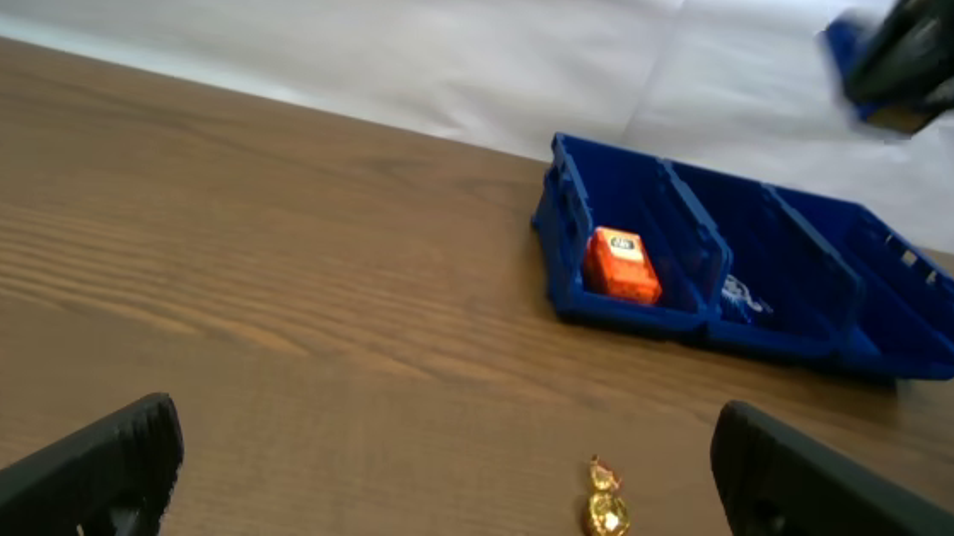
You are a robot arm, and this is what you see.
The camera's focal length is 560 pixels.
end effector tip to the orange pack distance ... 12.5 inches
